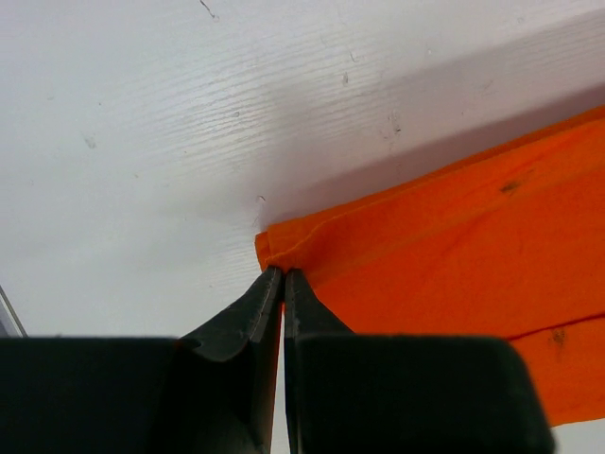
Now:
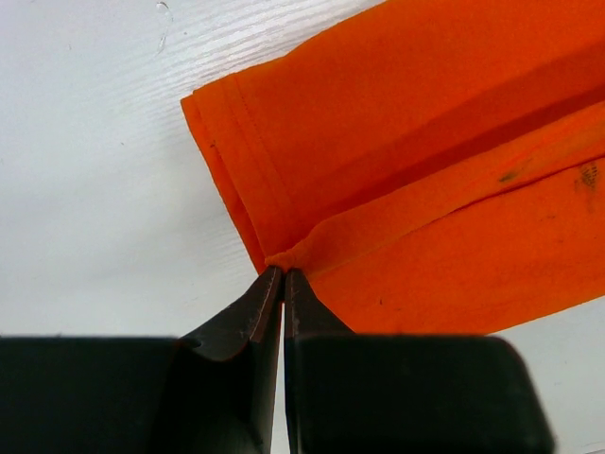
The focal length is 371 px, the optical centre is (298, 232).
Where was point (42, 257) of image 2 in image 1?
hidden
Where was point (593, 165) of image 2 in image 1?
[561, 329]
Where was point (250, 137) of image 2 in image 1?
hidden
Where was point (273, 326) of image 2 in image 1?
on the gripper
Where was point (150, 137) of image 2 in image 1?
[234, 284]
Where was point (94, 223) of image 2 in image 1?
hidden
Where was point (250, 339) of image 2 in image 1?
on the gripper
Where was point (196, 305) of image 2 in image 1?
hidden
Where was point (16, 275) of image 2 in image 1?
hidden
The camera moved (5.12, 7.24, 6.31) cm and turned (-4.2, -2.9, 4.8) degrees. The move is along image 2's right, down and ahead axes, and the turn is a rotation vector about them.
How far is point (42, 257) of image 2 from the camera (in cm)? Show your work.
Match in image 1: hidden, so can't triangulate
Depth ≈ 22.7 cm
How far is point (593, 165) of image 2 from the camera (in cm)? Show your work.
Match in image 1: (561, 329)
Lens distortion: small
Corrected for the turn = (561, 329) rotated by (4.2, 2.9, -4.8) degrees = (593, 280)
Shift in y = 280 - 165 = 115 px
Pixels from centre = 280 - 232 = 48 px
Depth = (focal length · move down - pixels from centre · move ahead) / shift = (371 · 7.24 - 48 · 6.31) / 115 = (2686.04 - 302.88) / 115 = 2383.16 / 115 = 20.7 cm
